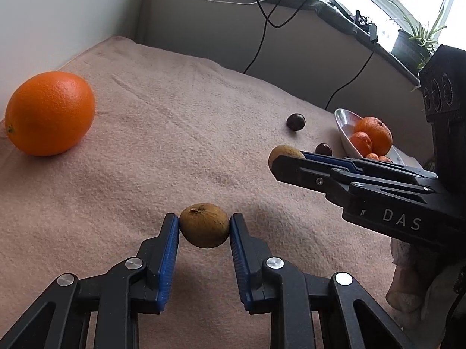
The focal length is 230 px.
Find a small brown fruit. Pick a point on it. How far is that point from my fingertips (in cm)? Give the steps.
Where the fingertips would meet: at (203, 221), depth ≈ 13.1 cm
Small brown fruit: at (203, 223), depth ≈ 10.8 cm
Forward = object depth − fingertip depth = 10.8 − 13.1 = -2.3 cm
Right of the fingertips ≈ 0.0 cm
Down from the fingertips ≈ -0.5 cm
Distance = √(forward² + right² + down²) = √((-2.3)² + 0.0² + (-0.5)²) = 2.4 cm
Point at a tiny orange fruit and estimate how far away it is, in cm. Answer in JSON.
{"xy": [361, 141], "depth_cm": 26.8}
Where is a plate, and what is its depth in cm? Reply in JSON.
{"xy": [346, 119], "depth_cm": 33.7}
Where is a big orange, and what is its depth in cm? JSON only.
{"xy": [50, 112], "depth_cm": 12.3}
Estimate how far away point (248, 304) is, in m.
0.065
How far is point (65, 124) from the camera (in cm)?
13.4
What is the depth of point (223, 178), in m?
0.189
